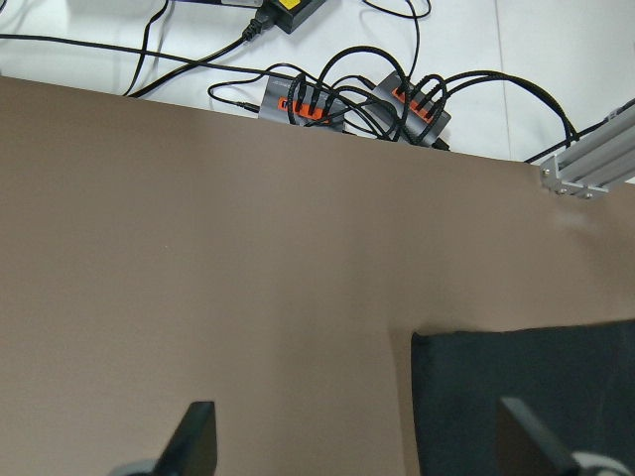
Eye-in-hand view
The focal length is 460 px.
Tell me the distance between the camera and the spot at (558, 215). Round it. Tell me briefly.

19 inches, roughly.

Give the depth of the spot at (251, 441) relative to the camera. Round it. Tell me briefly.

Close to 14 inches.

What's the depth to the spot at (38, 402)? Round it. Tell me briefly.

13 inches from the camera.

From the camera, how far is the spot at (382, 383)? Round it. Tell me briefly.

Depth: 15 inches.

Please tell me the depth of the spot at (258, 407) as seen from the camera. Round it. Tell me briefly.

Roughly 14 inches from the viewpoint.

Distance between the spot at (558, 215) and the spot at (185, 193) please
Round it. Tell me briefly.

Roughly 15 inches in a straight line.

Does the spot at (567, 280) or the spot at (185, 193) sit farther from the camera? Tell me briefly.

The spot at (567, 280).

